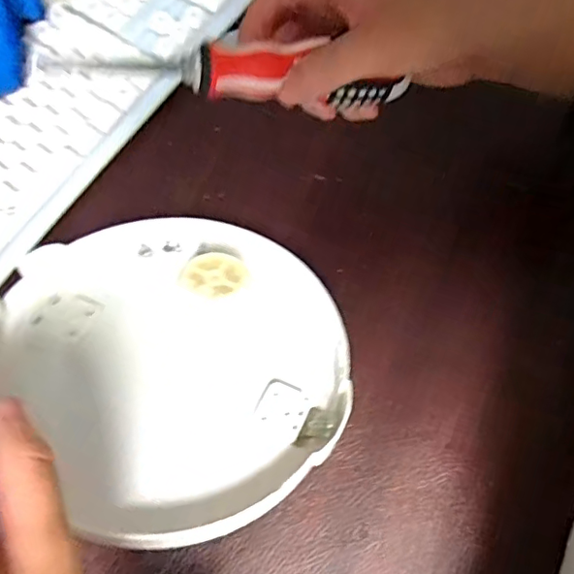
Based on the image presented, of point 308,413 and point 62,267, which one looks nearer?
point 308,413

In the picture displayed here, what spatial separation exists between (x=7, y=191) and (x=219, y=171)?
0.516 ft

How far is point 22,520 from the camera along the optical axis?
0.16 metres

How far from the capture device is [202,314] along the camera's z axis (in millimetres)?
367

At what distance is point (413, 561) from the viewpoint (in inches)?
12.65

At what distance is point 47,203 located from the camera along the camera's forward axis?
1.313 ft

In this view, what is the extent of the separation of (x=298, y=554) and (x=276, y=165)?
26.7 cm

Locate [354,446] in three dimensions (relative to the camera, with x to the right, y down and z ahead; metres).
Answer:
(0.043, 0.101, 0.345)

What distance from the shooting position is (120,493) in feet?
0.93

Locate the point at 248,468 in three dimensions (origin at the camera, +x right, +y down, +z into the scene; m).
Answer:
(-0.021, 0.099, 0.298)

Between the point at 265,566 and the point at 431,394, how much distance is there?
0.483 feet

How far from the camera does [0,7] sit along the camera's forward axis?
1.328 feet

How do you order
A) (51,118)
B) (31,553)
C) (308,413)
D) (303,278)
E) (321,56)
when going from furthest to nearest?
1. (51,118)
2. (303,278)
3. (308,413)
4. (321,56)
5. (31,553)

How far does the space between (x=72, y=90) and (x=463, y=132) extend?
0.971ft

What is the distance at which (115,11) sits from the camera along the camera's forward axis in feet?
1.47

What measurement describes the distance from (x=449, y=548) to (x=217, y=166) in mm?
304

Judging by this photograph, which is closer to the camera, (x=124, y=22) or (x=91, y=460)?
(x=91, y=460)

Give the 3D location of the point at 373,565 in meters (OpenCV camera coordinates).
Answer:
(0.051, 0.164, 0.322)

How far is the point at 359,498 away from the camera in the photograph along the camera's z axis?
0.33 m

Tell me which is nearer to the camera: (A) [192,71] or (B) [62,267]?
(A) [192,71]

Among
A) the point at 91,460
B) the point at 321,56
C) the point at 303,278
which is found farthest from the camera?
the point at 303,278

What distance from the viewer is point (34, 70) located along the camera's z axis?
436mm

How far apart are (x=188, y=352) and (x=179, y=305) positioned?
0.04 m
